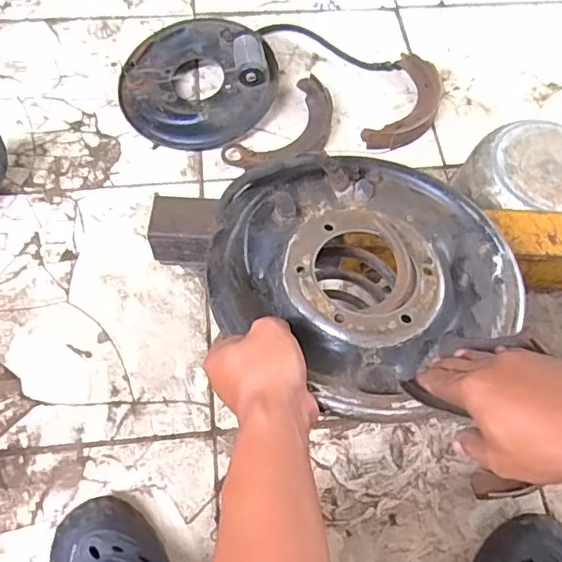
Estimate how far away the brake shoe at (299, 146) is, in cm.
95.6
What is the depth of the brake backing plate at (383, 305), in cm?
49.3
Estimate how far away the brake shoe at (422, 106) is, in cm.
98.7
